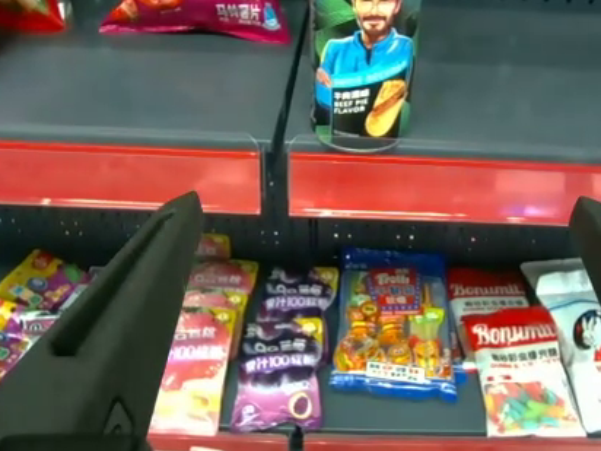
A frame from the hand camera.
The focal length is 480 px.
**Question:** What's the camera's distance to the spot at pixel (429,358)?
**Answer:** 24.2 in.

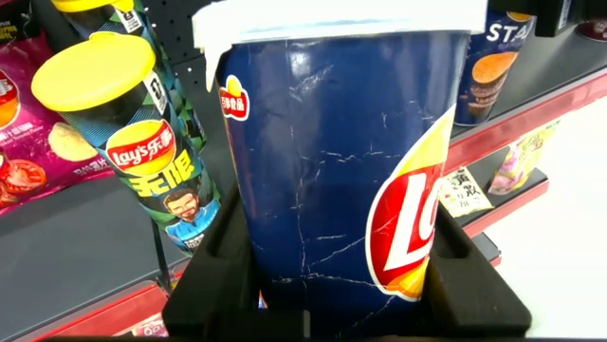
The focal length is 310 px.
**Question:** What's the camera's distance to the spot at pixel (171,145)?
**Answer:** 8.7 in.

